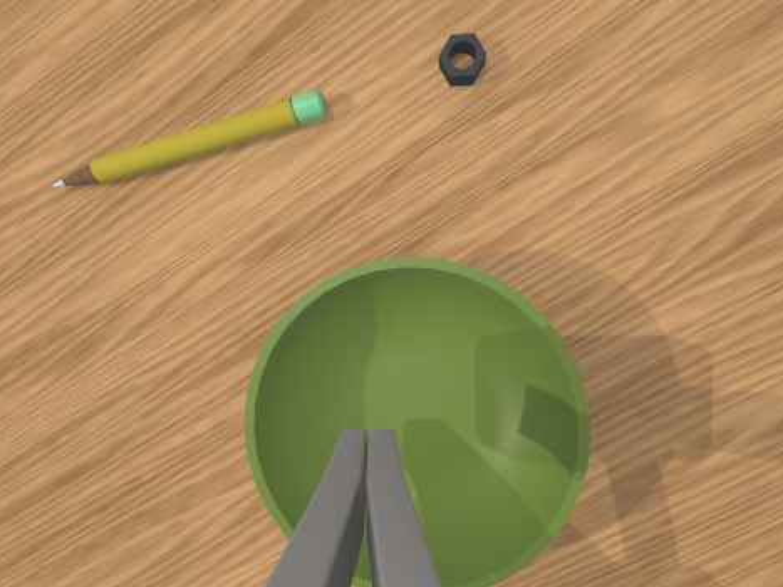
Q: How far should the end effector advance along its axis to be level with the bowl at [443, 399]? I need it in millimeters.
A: 40 mm.
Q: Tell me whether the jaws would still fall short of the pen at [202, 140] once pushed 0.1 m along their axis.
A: No.
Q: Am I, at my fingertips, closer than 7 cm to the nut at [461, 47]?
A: No.
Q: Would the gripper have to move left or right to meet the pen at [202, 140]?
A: Left.
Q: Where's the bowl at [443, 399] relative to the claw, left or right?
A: Right.
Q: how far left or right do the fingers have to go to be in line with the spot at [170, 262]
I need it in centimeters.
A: Left: 7.5 cm.
